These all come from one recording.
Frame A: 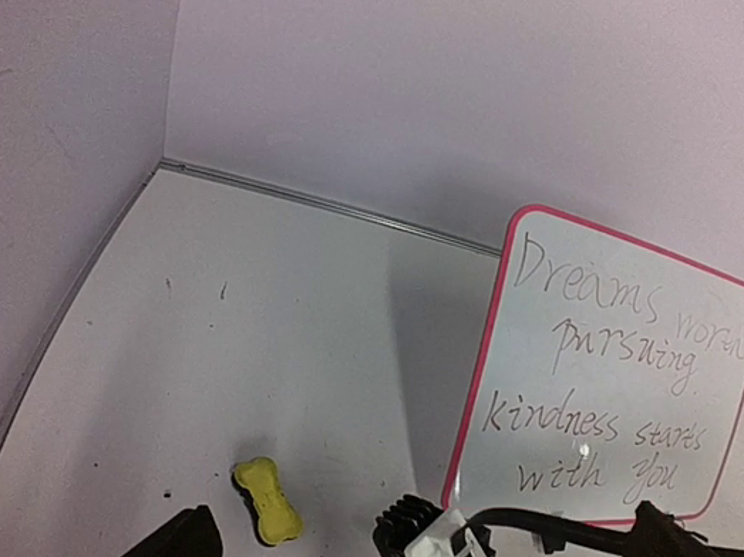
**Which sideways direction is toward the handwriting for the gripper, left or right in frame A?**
right

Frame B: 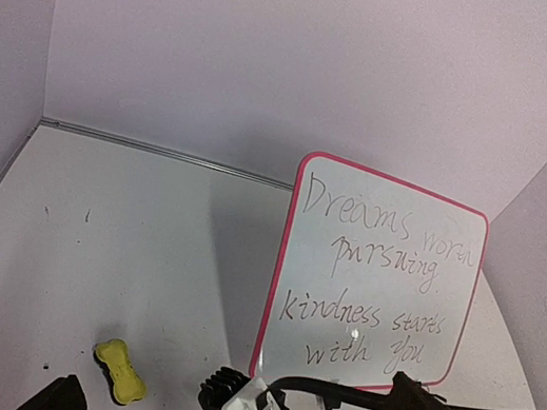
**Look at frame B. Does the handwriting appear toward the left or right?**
right

